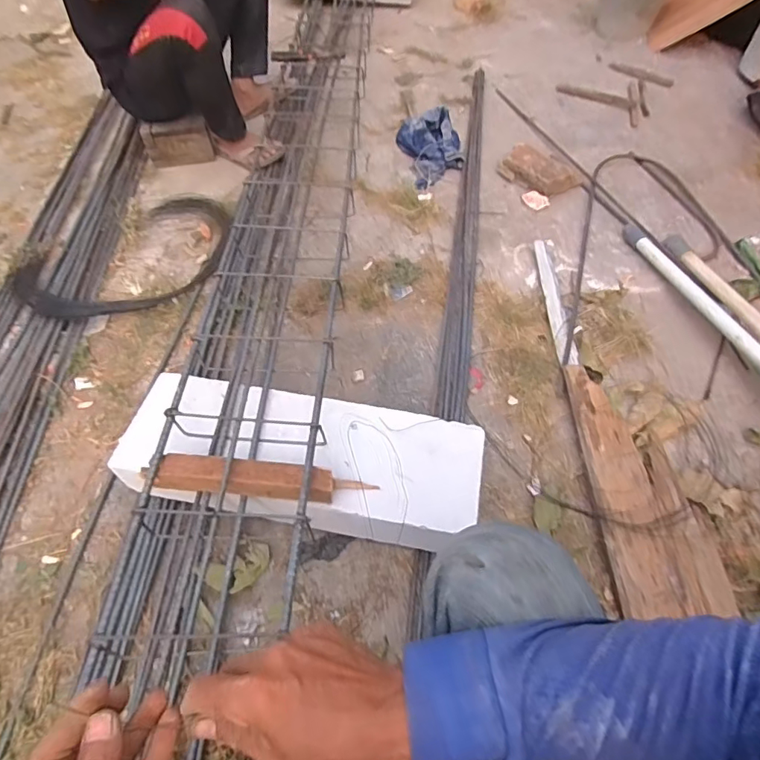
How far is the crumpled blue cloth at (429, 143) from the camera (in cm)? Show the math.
Edge pixels: (411, 117), (439, 179)
Real size ≈ 20.3 cm
Apparent size = √((439 - 411)² + (179 - 117)²) = 68 px
Focal length ≈ 500 px
Distance from the camera = focal length · real size / apparent size = 500 · 20.3 / 68 = 149.3 cm
